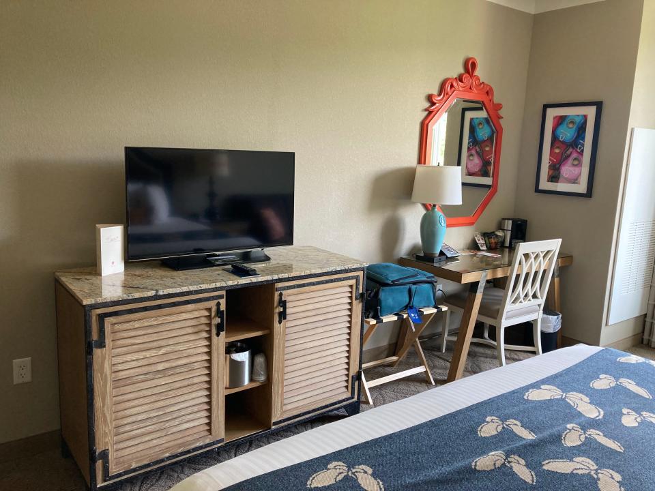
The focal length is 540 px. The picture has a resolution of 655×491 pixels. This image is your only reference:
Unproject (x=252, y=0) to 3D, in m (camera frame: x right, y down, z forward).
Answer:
(-0.37, -1.22, 2.69)

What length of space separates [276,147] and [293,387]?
4.11 feet

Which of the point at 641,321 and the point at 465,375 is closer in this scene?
the point at 465,375

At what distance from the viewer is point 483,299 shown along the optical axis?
348cm

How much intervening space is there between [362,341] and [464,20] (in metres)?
2.30

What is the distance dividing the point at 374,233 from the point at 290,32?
1.30m

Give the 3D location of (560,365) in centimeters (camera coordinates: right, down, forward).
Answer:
(83, 43, 191)

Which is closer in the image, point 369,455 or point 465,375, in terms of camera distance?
point 369,455

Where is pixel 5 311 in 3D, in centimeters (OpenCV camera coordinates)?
(-136, 28, 228)

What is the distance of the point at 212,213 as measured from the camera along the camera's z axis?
98.2 inches

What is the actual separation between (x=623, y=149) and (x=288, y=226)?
2.40 m

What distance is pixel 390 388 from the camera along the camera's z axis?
10.6 feet

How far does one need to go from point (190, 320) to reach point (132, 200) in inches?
22.1

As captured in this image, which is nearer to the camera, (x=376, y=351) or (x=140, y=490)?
(x=140, y=490)

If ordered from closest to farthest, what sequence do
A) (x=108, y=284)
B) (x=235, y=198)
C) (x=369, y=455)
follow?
1. (x=369, y=455)
2. (x=108, y=284)
3. (x=235, y=198)

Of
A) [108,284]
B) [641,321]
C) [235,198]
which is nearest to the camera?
[108,284]

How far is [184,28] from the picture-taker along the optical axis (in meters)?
2.52

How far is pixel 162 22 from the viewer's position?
8.06 ft

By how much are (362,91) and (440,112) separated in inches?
26.8

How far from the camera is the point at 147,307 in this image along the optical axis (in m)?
2.05

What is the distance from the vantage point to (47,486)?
2.21 metres

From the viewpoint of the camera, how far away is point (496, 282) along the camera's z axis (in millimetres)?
4242

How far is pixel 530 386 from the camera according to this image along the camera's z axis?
1.72m
